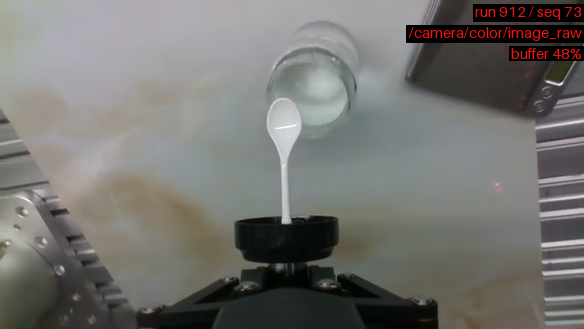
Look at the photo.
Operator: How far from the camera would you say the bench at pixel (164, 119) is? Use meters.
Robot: roughly 0.415 meters
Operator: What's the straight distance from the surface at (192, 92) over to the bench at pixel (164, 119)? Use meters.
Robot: roughly 0.044 meters
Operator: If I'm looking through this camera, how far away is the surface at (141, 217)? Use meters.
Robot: roughly 0.483 meters
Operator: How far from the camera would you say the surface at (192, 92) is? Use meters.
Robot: roughly 0.397 meters
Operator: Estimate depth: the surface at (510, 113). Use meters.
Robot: roughly 0.364 meters
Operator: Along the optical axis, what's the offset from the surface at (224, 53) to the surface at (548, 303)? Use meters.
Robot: roughly 0.090 meters
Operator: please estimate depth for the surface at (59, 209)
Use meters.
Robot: roughly 0.497 meters
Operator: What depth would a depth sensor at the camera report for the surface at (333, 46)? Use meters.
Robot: roughly 0.301 meters
